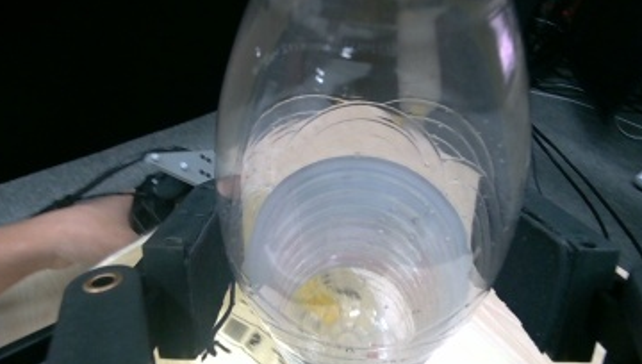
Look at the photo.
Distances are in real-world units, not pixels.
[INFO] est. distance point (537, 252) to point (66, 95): 49.2 inches
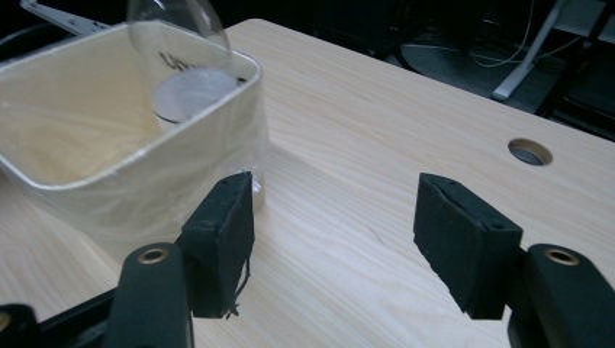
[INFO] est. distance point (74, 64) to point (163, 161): 6.2 inches
